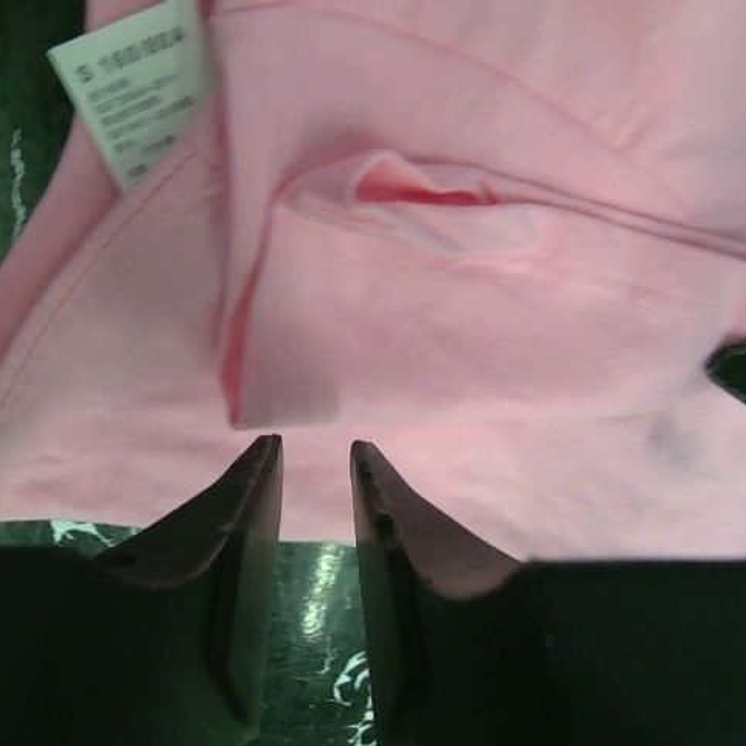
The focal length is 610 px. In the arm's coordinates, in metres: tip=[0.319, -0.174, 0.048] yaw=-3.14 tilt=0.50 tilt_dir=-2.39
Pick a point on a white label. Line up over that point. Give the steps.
White label: at (137, 76)
Where the gripper would land: (280, 398)
Error right in the picture: about -0.027 m
Error up in the picture: about 0.082 m
Picture right, in the arm's axes = (cos(yaw), sin(yaw)) = (cos(-3.14), sin(-3.14)) = (-1.000, -0.002)
Picture up, in the arm's axes = (-sin(yaw), cos(yaw)) = (0.002, -1.000)
Move = error right * picture right + error up * picture up = -0.027 * (-1.000, -0.002) + 0.082 * (0.002, -1.000) = (0.027, -0.082) m
New position = tip + move = (0.319, -0.174) + (0.027, -0.082) = (0.346, -0.256) m
Distance to move = sqrt(0.027^2 + (-0.082)^2) = 0.086 m
Lined up before the move (within 0.02 m)? 0.086 >= 0.02, so no
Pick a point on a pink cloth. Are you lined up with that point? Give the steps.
Pink cloth: at (462, 233)
Where the gripper would land: (280, 398)
Error right in the picture: about 0.052 m
Error up in the picture: about 0.043 m
Picture right, in the arm's axes = (cos(yaw), sin(yaw)) = (cos(-3.14), sin(-3.14)) = (-1.000, -0.002)
Picture up, in the arm's axes = (-sin(yaw), cos(yaw)) = (0.002, -1.000)
Move = error right * picture right + error up * picture up = 0.052 * (-1.000, -0.002) + 0.043 * (0.002, -1.000) = (-0.052, -0.043) m
New position = tip + move = (0.319, -0.174) + (-0.052, -0.043) = (0.267, -0.217) m
Distance to move = sqrt((-0.052)^2 + (-0.043)^2) = 0.067 m
Lined up (within 0.02 m)? 0.067 >= 0.02, so no
